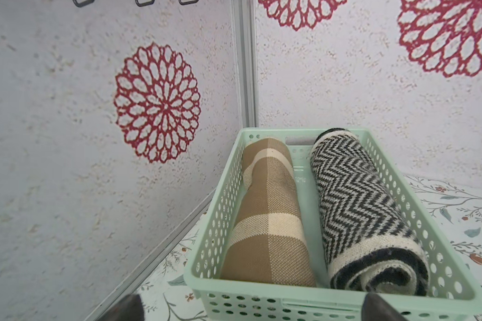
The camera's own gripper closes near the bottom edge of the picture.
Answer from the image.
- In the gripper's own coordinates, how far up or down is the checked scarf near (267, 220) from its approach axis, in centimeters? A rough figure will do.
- 8cm down
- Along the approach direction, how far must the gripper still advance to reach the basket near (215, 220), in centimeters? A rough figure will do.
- around 17cm
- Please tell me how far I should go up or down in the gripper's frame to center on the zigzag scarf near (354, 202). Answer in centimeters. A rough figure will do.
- 6cm down
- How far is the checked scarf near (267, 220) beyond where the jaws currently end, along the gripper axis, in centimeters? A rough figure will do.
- around 16cm
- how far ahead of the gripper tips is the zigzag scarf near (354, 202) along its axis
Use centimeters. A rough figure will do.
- around 17cm
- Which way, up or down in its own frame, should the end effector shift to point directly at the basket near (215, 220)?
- down
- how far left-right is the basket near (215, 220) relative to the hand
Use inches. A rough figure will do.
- 2in left
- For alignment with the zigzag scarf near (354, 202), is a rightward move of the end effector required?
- yep
